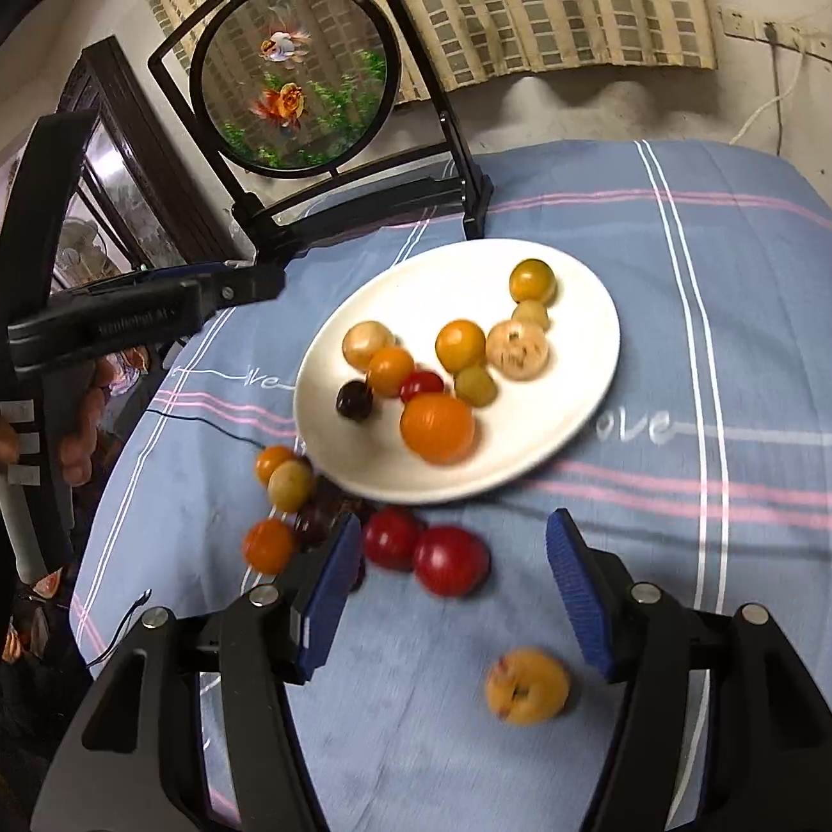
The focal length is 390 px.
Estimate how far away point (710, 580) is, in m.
0.160
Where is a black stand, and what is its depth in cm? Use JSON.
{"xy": [469, 189], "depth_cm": 40.4}
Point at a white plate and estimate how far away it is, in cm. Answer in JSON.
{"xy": [455, 281], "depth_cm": 35.2}
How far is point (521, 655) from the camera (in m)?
0.159
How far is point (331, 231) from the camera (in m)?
0.509
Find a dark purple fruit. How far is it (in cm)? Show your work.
Pixel: (356, 397)
Opposite edges: (348, 418), (363, 381)
Apparent size = √((363 - 348)² + (418 - 381)²) = 40 px
Actual size ≈ 3.0 cm
Depth = focal length · actual size / apparent size = 390 · 3.0 / 40 = 29.2 cm
